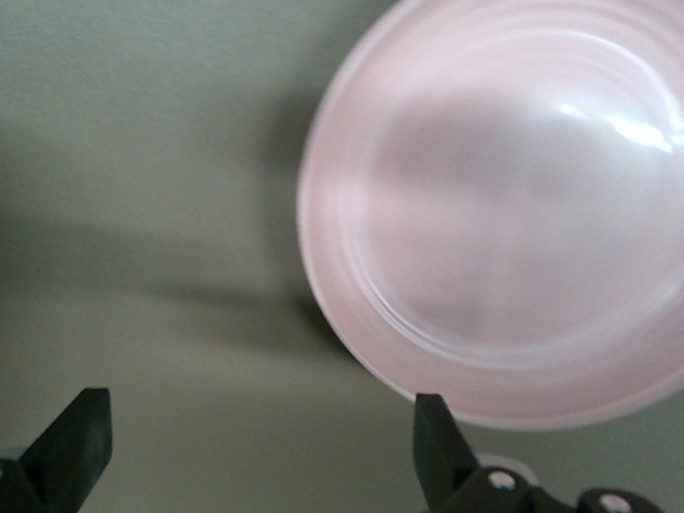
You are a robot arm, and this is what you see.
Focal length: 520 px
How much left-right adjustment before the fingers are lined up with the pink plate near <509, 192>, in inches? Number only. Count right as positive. 4.1
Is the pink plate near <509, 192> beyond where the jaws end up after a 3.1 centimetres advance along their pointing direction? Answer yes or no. Yes
